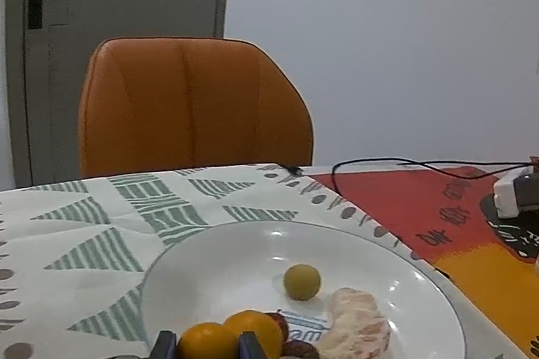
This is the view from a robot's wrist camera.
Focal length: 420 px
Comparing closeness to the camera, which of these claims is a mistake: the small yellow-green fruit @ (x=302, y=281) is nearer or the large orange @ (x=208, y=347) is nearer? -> the small yellow-green fruit is nearer
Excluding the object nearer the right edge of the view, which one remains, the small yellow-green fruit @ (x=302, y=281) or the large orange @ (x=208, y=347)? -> the large orange
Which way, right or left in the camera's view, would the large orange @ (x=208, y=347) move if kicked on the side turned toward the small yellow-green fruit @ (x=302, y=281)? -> left
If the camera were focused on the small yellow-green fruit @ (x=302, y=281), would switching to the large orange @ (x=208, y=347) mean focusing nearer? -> yes
